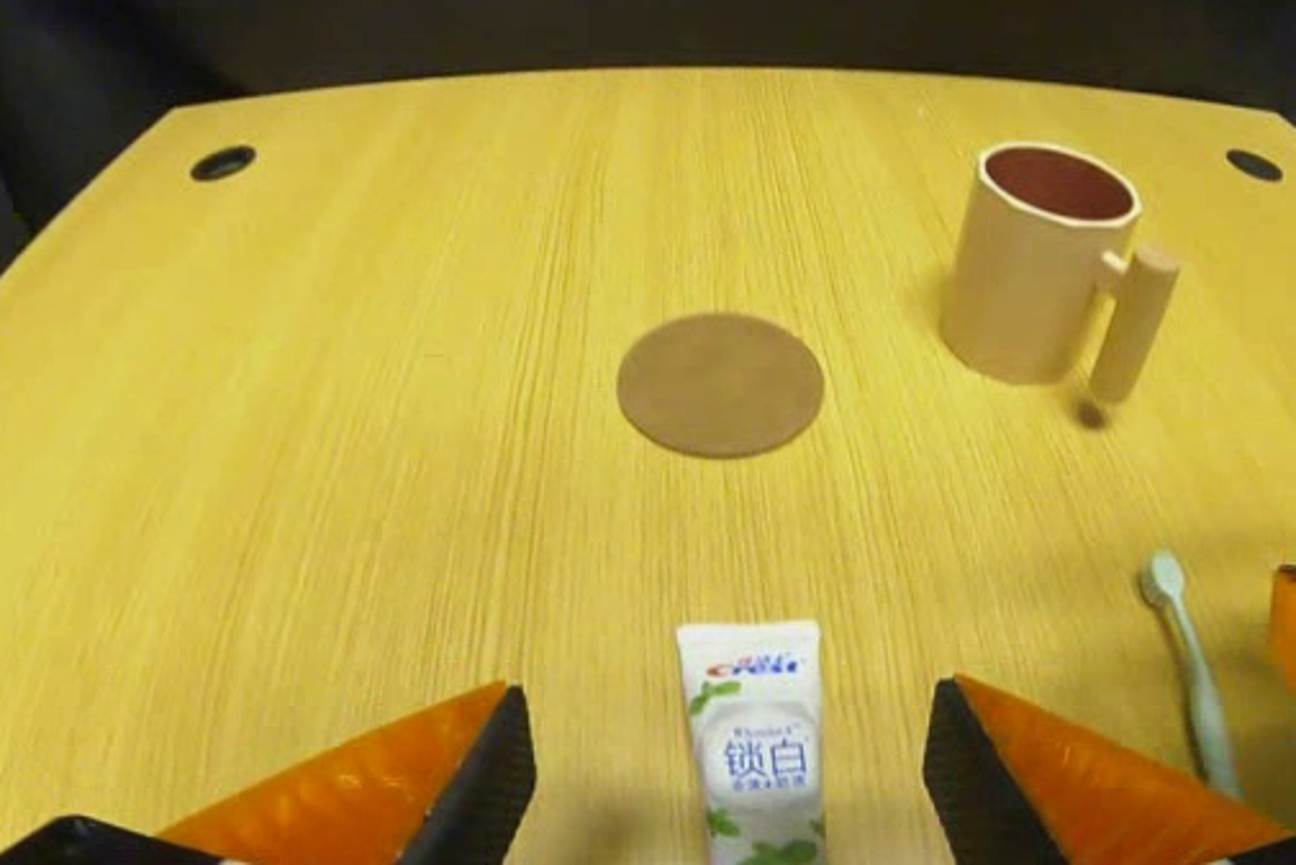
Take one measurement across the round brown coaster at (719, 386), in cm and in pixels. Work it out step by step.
True span ≈ 9.0 cm
Edge pixels: (617, 385), (825, 385)
Apparent span = 825 − 617 = 208 px
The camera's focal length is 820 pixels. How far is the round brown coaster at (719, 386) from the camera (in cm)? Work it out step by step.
Distance = focal length × true span ÷ apparent span = 820 × 9.0 ÷ 208 = 35.5 cm
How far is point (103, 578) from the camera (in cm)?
25.0
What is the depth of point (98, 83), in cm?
52.5
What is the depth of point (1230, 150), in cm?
58.2
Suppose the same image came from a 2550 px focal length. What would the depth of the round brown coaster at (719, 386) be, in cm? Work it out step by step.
Distance = focal length × true span ÷ apparent span = 2550 × 9.0 ÷ 208 = 110.3 cm
